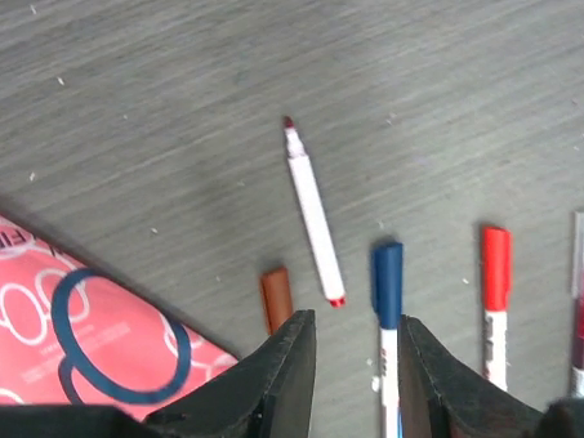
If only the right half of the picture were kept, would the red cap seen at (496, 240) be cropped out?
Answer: no
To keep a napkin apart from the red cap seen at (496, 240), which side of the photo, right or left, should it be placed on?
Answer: left
